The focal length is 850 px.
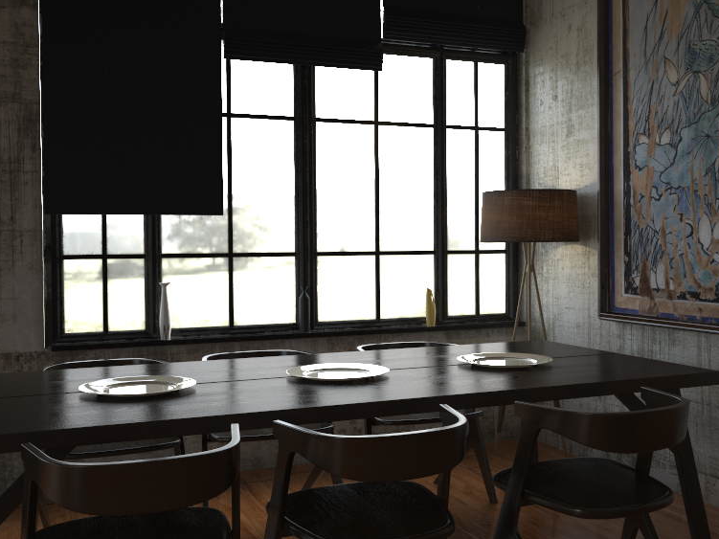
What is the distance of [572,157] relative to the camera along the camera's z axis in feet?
21.6

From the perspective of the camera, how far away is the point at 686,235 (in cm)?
540

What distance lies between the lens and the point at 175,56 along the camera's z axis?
6061 millimetres

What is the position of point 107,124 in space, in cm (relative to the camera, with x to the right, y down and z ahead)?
(-174, -100, 590)

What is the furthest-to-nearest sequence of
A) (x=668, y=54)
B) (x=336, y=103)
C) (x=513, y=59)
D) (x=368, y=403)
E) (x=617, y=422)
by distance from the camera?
(x=513, y=59) → (x=336, y=103) → (x=668, y=54) → (x=368, y=403) → (x=617, y=422)

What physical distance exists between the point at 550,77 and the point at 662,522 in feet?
11.7

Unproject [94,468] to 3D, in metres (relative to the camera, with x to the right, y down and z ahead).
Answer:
(-0.82, 0.62, 2.66)

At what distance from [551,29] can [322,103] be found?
1.98m

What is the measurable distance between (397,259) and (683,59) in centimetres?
261

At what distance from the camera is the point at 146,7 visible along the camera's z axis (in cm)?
598

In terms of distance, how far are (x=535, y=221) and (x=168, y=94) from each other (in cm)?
278

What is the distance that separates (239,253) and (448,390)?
113 inches

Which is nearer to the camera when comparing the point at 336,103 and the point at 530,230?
the point at 530,230

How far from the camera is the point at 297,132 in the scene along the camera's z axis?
6489 millimetres

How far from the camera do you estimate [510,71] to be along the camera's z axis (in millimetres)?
7167

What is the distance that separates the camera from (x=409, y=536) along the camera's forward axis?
3195mm

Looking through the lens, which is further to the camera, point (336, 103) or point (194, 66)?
point (336, 103)

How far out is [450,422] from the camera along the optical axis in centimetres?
344

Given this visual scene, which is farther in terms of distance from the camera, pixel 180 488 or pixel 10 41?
pixel 10 41

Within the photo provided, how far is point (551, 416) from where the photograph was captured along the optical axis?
3.48 metres

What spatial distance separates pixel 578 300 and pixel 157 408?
13.1ft

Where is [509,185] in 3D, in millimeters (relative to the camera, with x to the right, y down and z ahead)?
(1282, -719, 7204)

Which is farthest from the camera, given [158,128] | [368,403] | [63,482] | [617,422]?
[158,128]
